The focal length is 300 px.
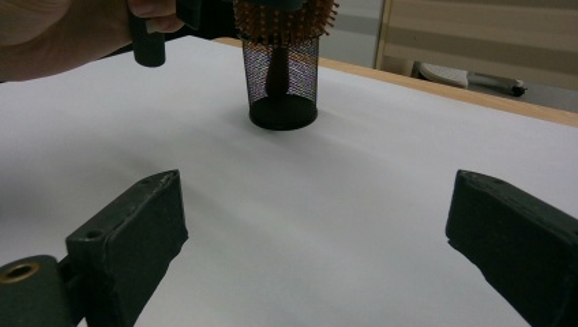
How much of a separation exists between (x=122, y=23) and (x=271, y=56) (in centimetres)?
13.0

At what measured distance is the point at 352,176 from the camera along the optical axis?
0.881 ft

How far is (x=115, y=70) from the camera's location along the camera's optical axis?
50.7 centimetres

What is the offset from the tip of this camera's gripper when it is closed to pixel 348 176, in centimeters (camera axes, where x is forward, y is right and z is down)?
(15.6, 4.5, 0.6)

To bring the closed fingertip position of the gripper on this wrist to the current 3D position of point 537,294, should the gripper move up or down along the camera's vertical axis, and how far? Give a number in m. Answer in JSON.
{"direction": "down", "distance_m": 0.024}

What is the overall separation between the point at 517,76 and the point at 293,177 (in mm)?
1332

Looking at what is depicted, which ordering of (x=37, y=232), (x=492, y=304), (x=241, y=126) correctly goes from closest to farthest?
1. (x=492, y=304)
2. (x=37, y=232)
3. (x=241, y=126)

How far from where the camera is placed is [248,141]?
1.046 feet

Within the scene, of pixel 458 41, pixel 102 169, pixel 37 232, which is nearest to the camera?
pixel 37 232

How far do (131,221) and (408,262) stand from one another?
18.2 centimetres

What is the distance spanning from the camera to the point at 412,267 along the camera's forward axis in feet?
0.633

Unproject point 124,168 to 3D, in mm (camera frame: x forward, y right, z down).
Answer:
(283, -157, 5)

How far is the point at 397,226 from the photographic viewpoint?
0.221 meters

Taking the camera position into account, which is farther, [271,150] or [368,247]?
[271,150]

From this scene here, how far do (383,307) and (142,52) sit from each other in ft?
0.883

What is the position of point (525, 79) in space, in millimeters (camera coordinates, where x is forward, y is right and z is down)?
(1161, 936, -329)

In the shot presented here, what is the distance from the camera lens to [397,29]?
136.8 centimetres

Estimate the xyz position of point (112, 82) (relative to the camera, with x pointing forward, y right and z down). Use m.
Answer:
(0.461, -0.276, -0.126)

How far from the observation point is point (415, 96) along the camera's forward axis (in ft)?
1.302

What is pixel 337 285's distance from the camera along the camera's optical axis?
18.4 cm

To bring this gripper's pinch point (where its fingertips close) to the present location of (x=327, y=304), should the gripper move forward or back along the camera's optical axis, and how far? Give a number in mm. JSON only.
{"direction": "forward", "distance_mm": 62}

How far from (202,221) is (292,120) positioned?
154 mm

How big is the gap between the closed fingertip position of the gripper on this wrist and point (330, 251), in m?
0.109

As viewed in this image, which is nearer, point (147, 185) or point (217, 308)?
point (147, 185)

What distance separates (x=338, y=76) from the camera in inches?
18.09

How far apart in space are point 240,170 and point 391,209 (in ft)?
0.449

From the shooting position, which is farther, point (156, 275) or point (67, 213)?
point (67, 213)
